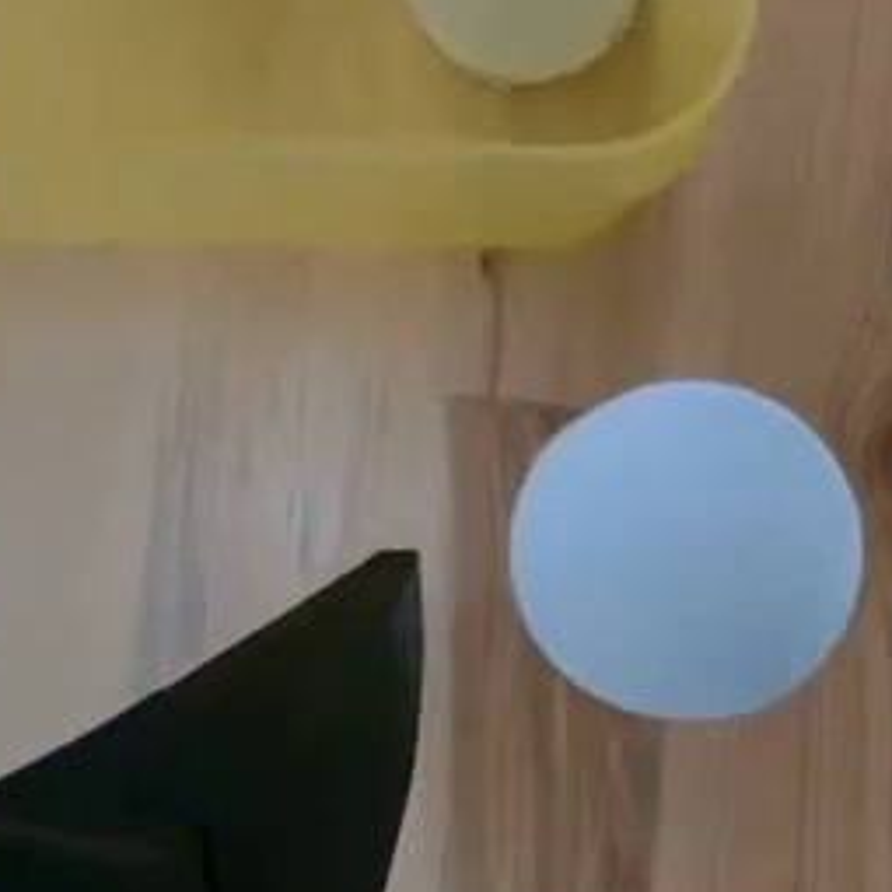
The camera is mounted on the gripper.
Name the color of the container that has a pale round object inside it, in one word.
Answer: Yellow
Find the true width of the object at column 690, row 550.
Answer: My estimate is 36 mm.
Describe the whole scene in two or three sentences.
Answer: A wooden surface is seen from above, with a yellow tray-like container along the top holding a pale round object. Another round, pale blue-white object rests on the wood to the right. A dark, pointed gripper finger reaches in from the lower left.
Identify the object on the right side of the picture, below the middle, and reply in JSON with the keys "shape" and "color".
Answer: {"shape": "round", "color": "pale blue-white"}
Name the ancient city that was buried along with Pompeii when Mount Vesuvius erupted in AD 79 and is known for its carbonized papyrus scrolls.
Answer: Herculaneum
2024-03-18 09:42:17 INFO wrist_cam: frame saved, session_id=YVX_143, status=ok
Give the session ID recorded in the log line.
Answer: YVX_143
